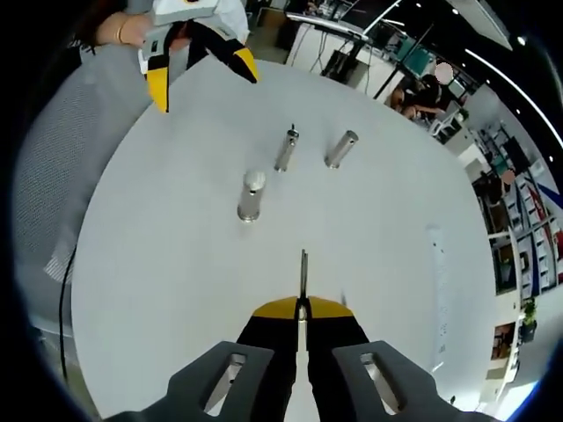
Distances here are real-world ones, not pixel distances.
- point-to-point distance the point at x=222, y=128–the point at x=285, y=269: 21.9cm
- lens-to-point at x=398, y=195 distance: 30.4cm
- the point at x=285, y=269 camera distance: 19.4cm
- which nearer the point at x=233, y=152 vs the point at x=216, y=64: the point at x=233, y=152
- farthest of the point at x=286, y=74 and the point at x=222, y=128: the point at x=286, y=74
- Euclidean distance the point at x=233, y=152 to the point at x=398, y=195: 28.7cm
